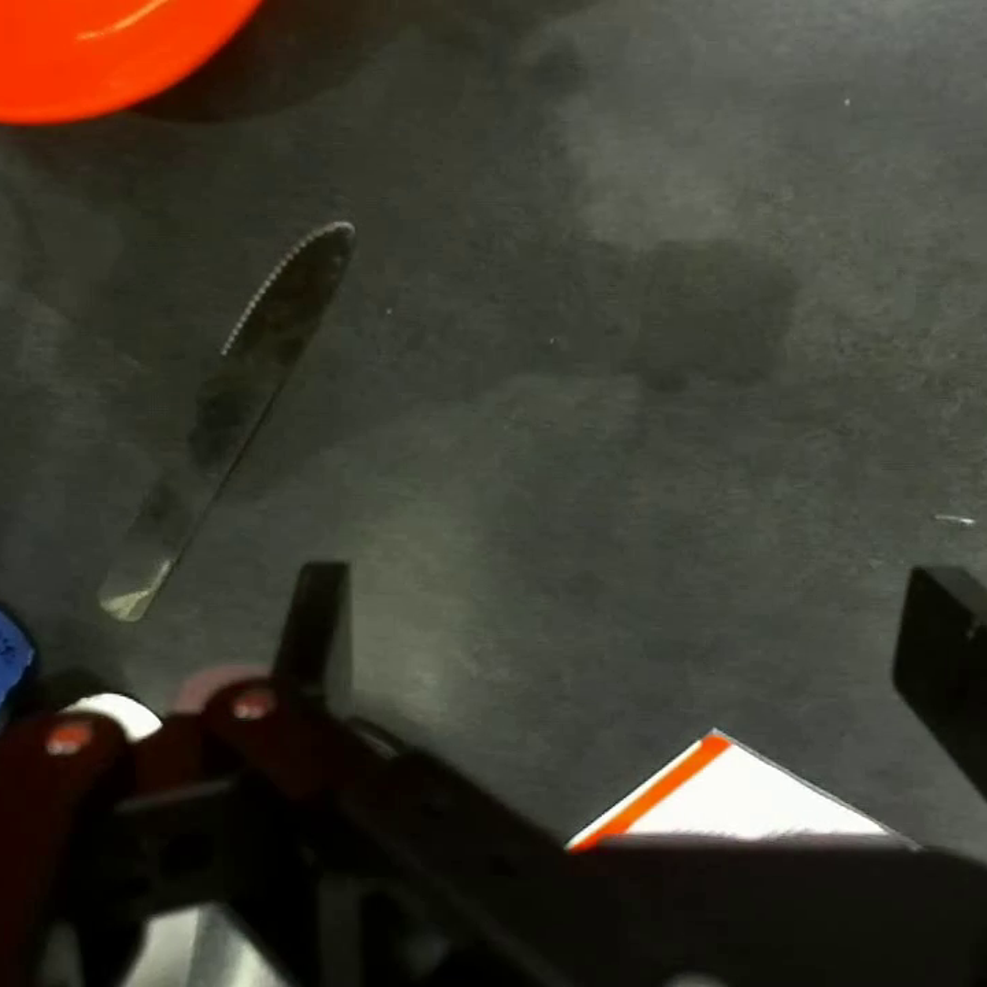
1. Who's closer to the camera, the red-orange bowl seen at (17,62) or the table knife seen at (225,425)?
the red-orange bowl
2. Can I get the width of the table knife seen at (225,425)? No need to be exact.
0.02 m
